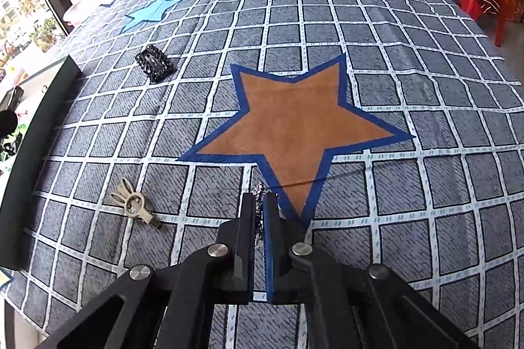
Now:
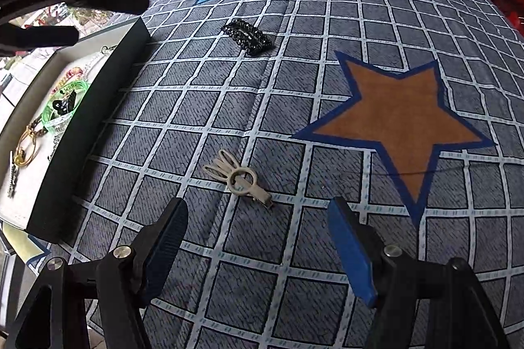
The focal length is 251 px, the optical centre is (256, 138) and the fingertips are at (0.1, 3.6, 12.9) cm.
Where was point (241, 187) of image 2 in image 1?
[135, 210]
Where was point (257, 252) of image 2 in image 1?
[148, 268]
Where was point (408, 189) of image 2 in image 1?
[291, 201]
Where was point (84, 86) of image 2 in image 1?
[26, 128]
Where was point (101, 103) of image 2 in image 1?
[38, 142]
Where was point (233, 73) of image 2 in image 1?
[138, 102]
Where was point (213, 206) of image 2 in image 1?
[116, 229]
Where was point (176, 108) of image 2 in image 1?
[93, 142]
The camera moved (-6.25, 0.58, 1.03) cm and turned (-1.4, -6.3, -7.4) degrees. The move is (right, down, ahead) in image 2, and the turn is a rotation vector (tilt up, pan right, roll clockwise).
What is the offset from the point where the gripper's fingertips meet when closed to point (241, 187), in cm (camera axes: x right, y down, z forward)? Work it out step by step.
Same point in image 1: (135, 210)
Lens distortion: too large to triangulate
Depth ≈ 15.4 cm
Right of the camera = (x − centre x) × depth ÷ focal length = (241 − 256) × 15.4 ÷ 251 = -0.9 cm
Down from the camera = (y − centre y) × depth ÷ focal length = (187 − 138) × 15.4 ÷ 251 = 3.0 cm
From the fingertips = (right, down, depth) − fingertips = (-0.9, 3.0, 15.4) − (0.1, 3.6, 12.9) = (-1.0, -0.6, 2.5) cm
Would the fingertips close on that exact spot? no
